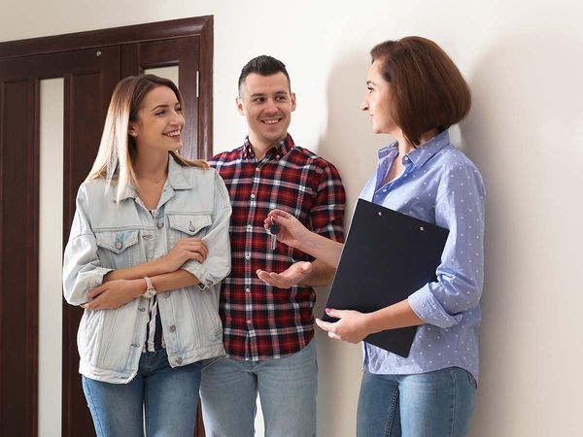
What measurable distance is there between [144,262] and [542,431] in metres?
1.08

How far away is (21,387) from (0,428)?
21cm

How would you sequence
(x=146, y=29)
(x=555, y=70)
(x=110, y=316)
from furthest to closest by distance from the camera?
1. (x=146, y=29)
2. (x=110, y=316)
3. (x=555, y=70)

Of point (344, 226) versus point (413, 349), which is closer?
point (413, 349)

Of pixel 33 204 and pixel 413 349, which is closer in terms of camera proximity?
pixel 413 349

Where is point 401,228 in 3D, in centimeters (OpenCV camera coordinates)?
(24, 2, 158)

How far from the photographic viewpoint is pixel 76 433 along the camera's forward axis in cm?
302

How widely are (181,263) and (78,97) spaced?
1385mm

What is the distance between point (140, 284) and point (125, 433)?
0.39m

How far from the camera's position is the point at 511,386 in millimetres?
1651

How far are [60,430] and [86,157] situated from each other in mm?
1140

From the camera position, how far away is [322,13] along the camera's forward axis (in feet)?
7.70

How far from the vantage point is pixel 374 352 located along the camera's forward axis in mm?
1740

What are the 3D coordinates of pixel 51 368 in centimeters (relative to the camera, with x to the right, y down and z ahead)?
(-101, 63, 309)

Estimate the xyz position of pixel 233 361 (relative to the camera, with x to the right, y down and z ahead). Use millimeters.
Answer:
(-166, 411, 2111)

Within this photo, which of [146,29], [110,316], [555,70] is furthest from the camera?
[146,29]

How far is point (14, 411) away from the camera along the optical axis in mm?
3148

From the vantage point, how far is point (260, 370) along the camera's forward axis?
2100mm

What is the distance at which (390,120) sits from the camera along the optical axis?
1729 millimetres

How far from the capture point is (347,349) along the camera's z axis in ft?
7.34

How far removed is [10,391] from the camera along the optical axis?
3154mm

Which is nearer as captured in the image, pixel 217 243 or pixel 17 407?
pixel 217 243

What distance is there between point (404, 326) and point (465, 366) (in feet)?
0.52
